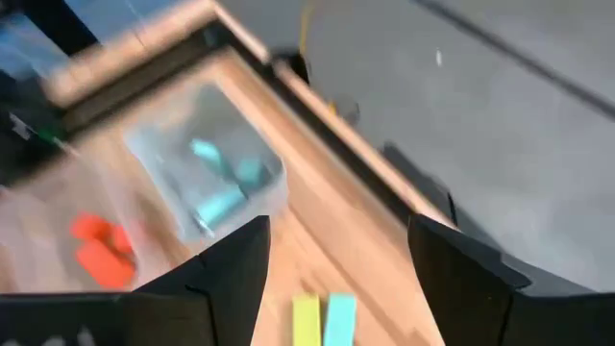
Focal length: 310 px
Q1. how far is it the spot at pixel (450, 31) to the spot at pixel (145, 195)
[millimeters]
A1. 1813 millimeters

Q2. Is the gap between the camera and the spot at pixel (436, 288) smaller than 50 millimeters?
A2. no

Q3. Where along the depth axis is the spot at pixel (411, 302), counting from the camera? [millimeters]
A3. 346 millimeters

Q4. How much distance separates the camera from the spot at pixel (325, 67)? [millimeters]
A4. 1697 millimeters

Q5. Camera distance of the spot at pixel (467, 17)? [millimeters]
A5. 1751 millimeters

